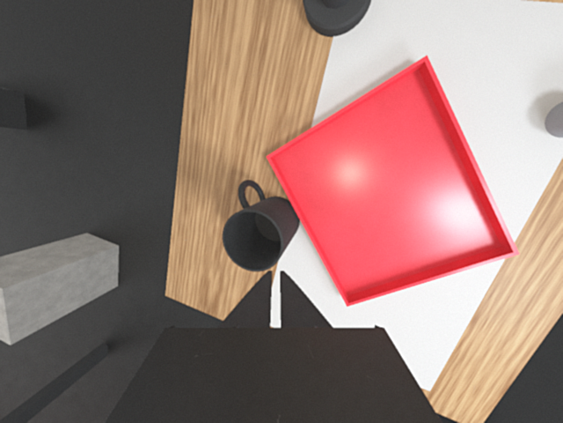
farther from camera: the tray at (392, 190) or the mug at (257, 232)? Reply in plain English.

Depth comparison of the tray at (392, 190) and the mug at (257, 232): the farther is the mug.

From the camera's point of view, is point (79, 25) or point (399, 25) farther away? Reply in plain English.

Between point (79, 25) and point (399, 25), the one that lies farther from the camera is point (79, 25).

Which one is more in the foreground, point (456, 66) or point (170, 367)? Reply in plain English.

Between point (456, 66) and point (170, 367), the one more in the foreground is point (170, 367).

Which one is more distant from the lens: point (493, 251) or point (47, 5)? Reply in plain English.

From the camera's viewpoint, the farther of point (493, 251) and point (47, 5) is point (47, 5).

